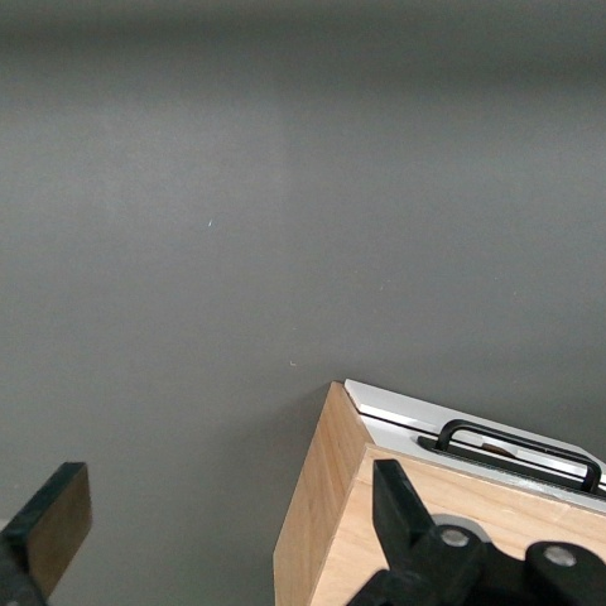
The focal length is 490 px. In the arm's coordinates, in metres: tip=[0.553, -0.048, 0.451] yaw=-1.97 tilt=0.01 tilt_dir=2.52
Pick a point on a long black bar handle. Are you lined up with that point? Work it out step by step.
Long black bar handle: at (455, 426)
Where the gripper would land: (257, 322)
Offset right in the picture ≈ 0.194 m
Offset up in the picture ≈ -0.087 m
Picture right, in the arm's axes = (cos(yaw), sin(yaw)) = (cos(-1.97), sin(-1.97)) = (-0.389, -0.921)
Picture up, in the arm's axes = (-sin(yaw), cos(yaw)) = (0.921, -0.389)
Move = offset right × picture right + offset up × picture up = 0.194 × (-0.389, -0.921) + (-0.087) × (0.921, -0.389) = (-0.156, -0.145) m
New position = tip + move = (0.553, -0.048) + (-0.156, -0.145) = (0.397, -0.193) m
Distance to move = √((-0.156)² + (-0.145)²) = 0.213 m
Lined up (within 0.02 m)? 0.213 ≥ 0.02, so no
